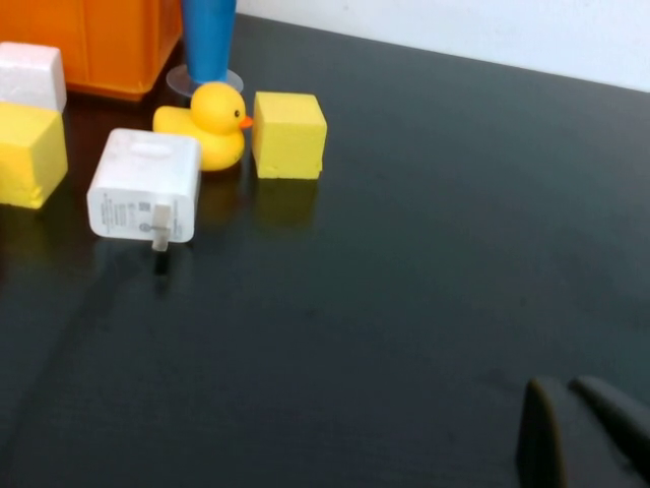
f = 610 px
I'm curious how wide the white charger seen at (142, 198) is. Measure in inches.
1.9 in
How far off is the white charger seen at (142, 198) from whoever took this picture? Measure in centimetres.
29.7 cm
